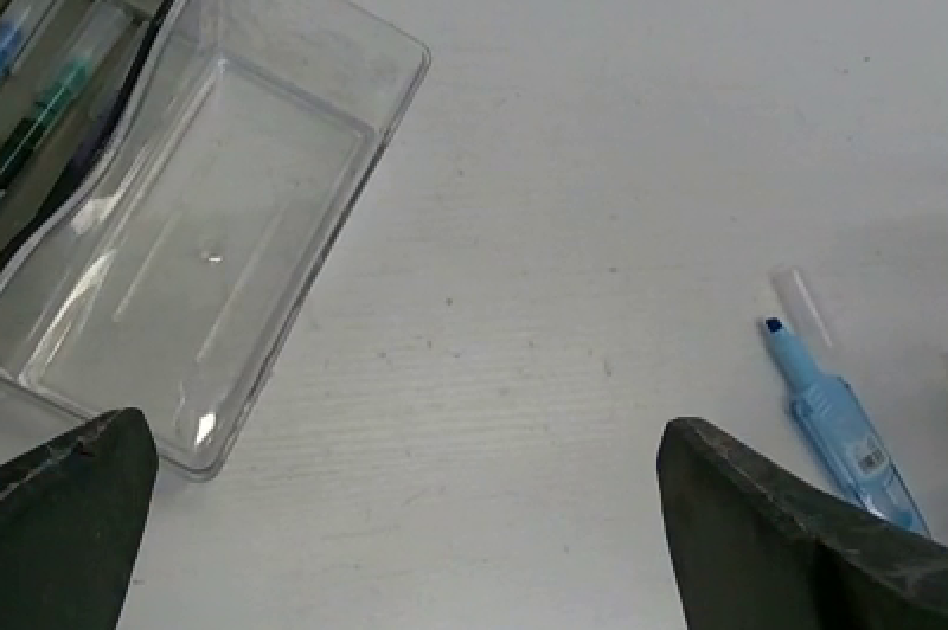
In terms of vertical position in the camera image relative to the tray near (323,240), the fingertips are further down.
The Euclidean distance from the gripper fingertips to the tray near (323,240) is 21.5 cm.
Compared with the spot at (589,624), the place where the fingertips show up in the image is higher.
